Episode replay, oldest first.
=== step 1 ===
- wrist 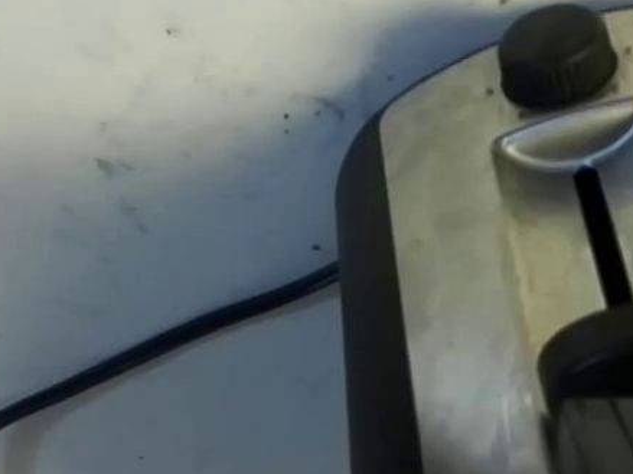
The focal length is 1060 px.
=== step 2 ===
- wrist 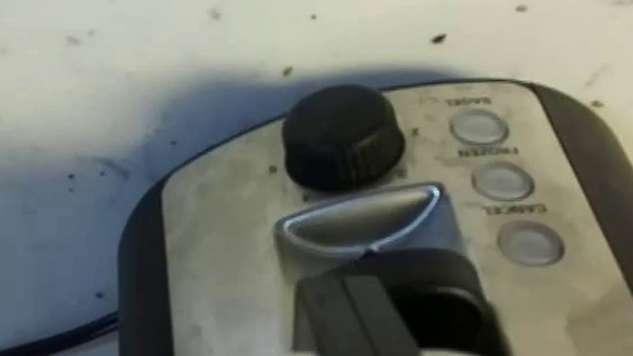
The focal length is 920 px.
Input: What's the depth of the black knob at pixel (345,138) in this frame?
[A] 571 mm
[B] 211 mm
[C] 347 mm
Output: B
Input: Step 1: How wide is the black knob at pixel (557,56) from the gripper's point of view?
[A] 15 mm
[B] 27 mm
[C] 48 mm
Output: B
